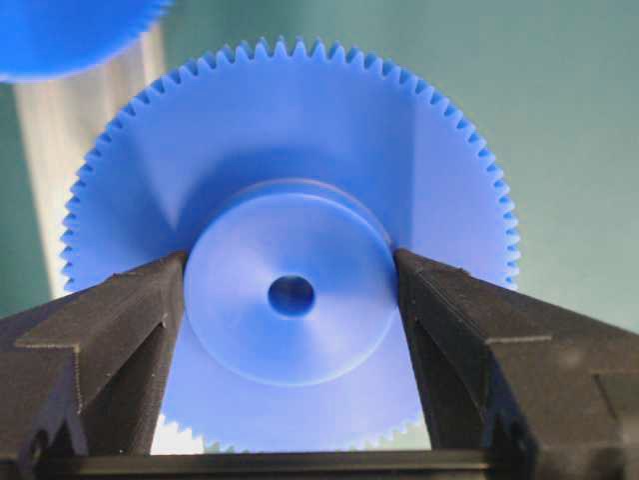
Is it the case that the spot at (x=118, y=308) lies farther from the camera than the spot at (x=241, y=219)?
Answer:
no
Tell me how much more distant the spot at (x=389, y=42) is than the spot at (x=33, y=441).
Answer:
roughly 8.9 in
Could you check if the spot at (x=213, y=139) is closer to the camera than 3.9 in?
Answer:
no
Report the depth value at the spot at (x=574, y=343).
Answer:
roughly 3.7 in
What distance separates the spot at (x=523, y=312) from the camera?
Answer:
roughly 4.3 in
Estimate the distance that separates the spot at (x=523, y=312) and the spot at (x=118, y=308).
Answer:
roughly 2.9 in
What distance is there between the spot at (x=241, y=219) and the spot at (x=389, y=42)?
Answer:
roughly 7.8 in
